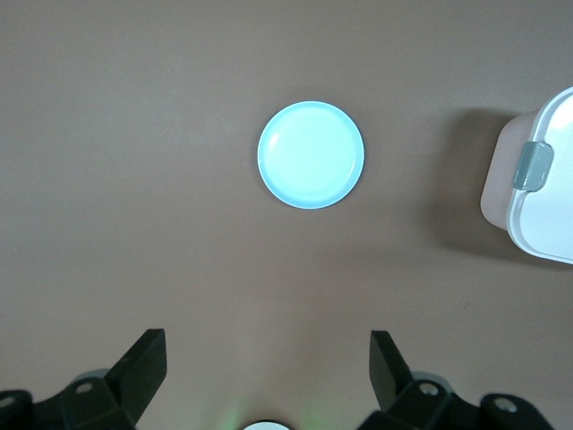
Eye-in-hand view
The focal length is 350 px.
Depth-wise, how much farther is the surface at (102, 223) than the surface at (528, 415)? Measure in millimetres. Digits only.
567
